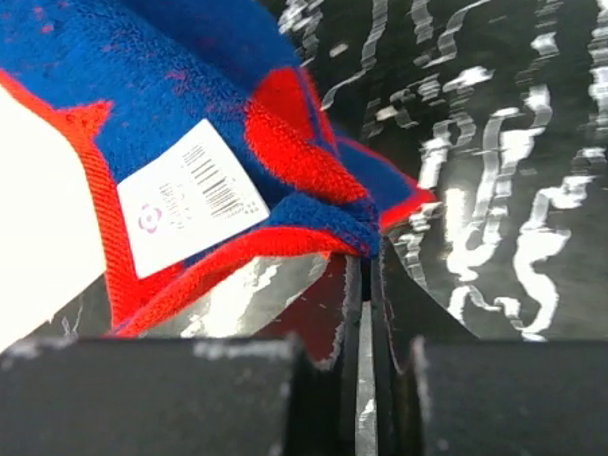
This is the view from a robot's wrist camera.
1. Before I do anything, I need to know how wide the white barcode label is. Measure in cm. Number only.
3.9
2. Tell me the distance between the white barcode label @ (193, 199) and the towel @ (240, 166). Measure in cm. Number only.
1.6
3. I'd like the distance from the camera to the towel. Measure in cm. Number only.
14.9
